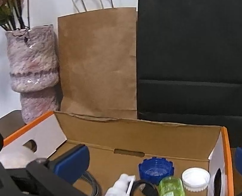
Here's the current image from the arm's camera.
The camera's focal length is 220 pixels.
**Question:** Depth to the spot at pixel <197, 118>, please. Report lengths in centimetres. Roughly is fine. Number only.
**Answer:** 39

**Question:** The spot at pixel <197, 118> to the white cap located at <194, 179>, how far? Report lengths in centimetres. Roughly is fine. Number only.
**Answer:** 14

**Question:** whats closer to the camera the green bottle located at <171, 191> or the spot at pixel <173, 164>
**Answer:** green bottle located at <171, 191>

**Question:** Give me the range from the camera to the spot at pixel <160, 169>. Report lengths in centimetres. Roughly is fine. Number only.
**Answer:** 31

